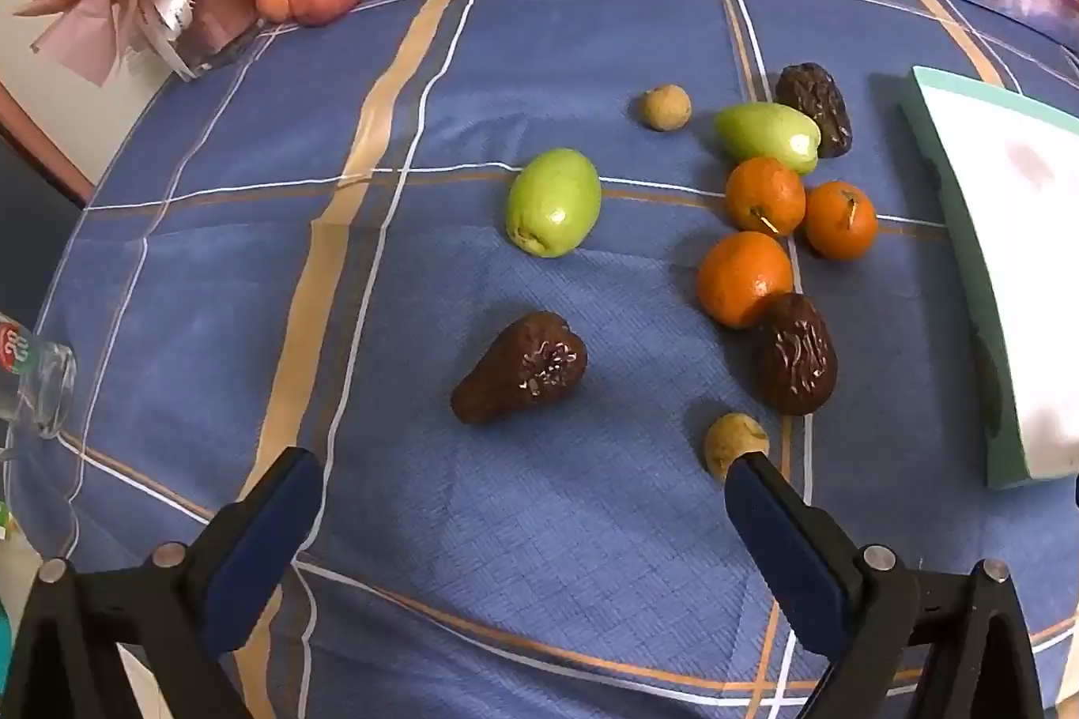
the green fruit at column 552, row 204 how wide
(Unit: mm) 37 millimetres
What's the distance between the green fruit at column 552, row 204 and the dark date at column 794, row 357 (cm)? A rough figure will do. 11 centimetres
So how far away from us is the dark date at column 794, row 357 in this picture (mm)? 146 millimetres
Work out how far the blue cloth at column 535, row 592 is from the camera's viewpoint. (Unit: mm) 157 millimetres
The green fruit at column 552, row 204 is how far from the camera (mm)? 192 millimetres
